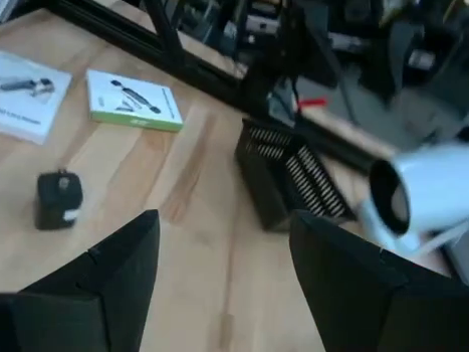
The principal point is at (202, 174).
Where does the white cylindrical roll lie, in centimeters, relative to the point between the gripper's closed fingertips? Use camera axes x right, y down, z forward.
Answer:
[27.4, 0.3, 26.9]
